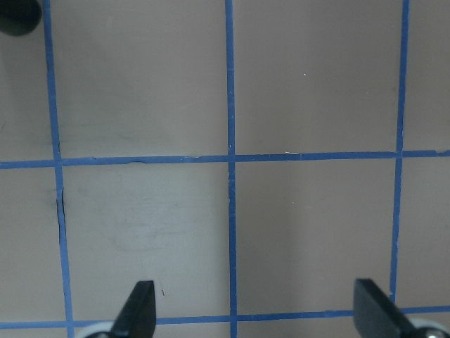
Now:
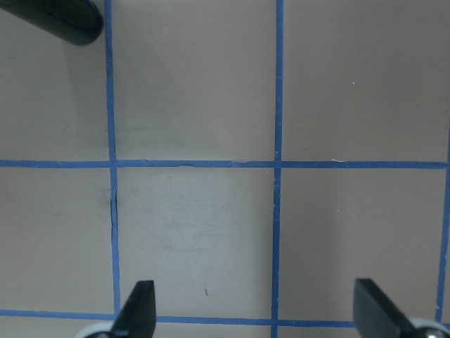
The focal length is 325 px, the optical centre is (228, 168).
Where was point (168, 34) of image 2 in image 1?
[112, 24]
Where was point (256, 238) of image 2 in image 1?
[213, 234]
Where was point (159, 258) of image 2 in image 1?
[112, 259]
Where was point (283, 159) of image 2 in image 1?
[236, 153]
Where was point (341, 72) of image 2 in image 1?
[292, 63]
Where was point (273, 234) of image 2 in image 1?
[229, 230]
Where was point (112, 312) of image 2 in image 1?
[63, 319]
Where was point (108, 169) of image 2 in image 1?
[53, 168]
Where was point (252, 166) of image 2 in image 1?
[205, 161]
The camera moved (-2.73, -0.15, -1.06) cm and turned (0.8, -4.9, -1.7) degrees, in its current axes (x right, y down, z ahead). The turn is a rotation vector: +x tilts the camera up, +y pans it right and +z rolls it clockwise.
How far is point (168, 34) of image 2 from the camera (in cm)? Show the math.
In image 1: (112, 24)
Lens distortion: small
Without the rotation = (112, 24) rotated by (-0.8, 4.9, 1.7) degrees = (147, 30)
Disparity in x = 147 - 168 = -21 px
Pixels from centre = 147 - 228 = -81 px
Depth = (focal length × move right - pixels from centre × move ahead) / disparity = (325 × (-2.73) - (-81) × (-1.06)) / (-21) = (-887.25 - 85.86) / (-21) = -973.11 / (-21) = 46.3 cm
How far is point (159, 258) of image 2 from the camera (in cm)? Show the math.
In image 1: (112, 259)
Lens distortion: small
Without the rotation = (112, 259) rotated by (-0.8, 4.9, 1.7) degrees = (139, 258)
Disparity in x = 139 - 159 = -20 px
Pixels from centre = 139 - 228 = -89 px
Depth = (focal length × move right - pixels from centre × move ahead) / disparity = (325 × (-2.73) - (-89) × (-1.06)) / (-20) = (-887.25 - 94.34) / (-20) = -981.59 / (-20) = 49.1 cm
